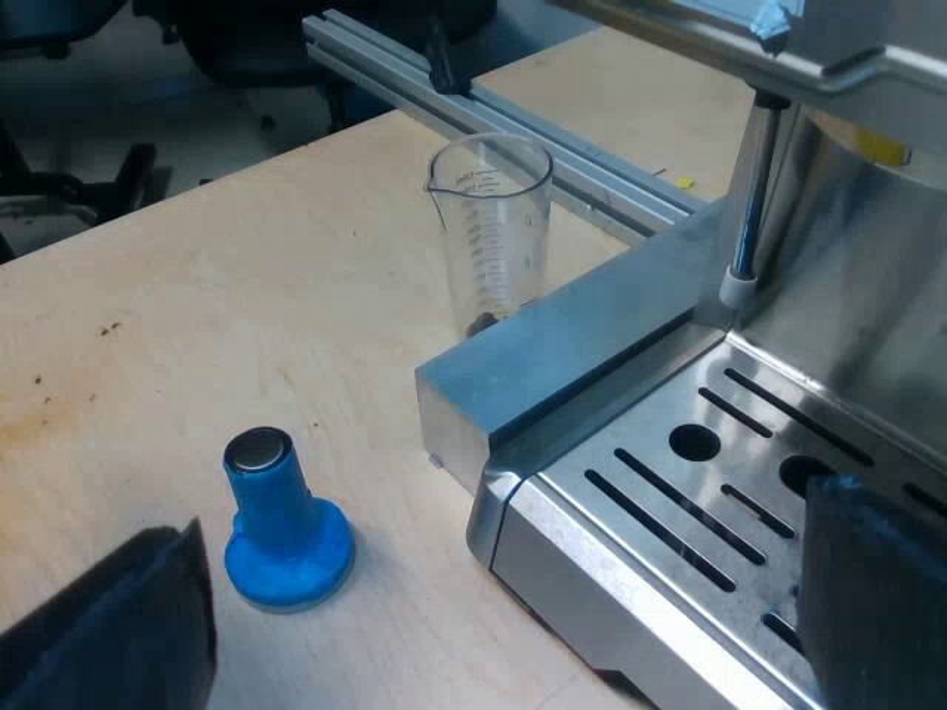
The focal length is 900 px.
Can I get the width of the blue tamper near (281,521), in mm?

About 44mm

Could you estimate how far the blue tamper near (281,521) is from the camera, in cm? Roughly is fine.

About 34cm

